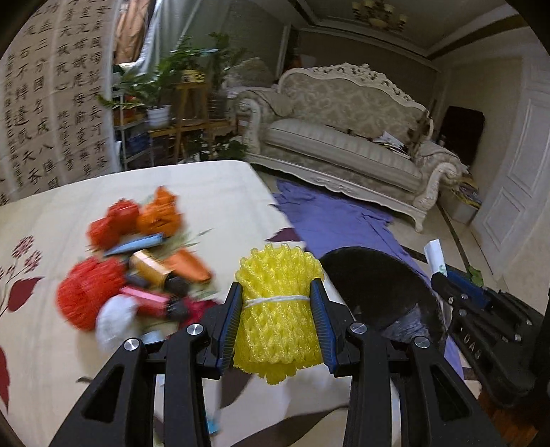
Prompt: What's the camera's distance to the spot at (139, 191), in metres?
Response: Roughly 0.319 metres.

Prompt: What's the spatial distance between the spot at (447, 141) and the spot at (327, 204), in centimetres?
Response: It's about 279.6 centimetres.

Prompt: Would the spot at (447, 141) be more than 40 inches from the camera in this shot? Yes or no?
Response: yes

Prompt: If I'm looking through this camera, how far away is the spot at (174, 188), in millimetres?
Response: It's 338 millimetres away.

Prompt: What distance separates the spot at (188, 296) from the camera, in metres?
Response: 0.190 metres, roughly.

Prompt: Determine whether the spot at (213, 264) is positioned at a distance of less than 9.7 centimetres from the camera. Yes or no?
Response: no

